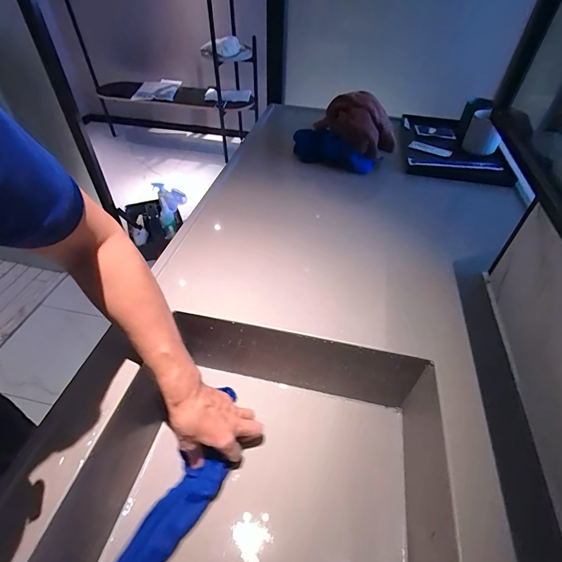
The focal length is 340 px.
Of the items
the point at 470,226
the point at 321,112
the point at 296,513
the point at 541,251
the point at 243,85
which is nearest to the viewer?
the point at 541,251

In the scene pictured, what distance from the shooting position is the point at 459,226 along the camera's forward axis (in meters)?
0.91

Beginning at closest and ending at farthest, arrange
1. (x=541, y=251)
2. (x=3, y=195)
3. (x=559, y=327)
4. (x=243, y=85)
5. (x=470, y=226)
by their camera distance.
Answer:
(x=3, y=195), (x=559, y=327), (x=541, y=251), (x=470, y=226), (x=243, y=85)

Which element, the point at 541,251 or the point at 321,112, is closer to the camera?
the point at 541,251

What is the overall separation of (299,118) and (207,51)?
1.47 metres

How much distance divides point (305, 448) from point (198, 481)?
198 millimetres

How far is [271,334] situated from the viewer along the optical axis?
1.569ft

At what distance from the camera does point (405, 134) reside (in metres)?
1.02

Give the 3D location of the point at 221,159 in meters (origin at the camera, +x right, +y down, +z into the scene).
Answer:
(-0.462, -0.947, 2.632)

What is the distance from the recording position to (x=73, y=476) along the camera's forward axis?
1.119ft

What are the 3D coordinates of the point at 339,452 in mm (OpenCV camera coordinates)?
(95, 280, 553)

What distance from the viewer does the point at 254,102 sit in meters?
2.36

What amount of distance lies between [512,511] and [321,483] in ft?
0.85

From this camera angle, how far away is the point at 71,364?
4.460 feet

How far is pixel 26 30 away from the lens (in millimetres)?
1094

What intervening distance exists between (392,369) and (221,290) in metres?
0.64

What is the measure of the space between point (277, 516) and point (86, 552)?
0.26 meters

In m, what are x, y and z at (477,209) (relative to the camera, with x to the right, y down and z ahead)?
(0.489, -0.179, 0.845)

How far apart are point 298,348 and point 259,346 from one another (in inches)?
2.34

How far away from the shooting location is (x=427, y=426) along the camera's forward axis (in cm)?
54.9

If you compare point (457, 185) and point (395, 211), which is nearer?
point (457, 185)
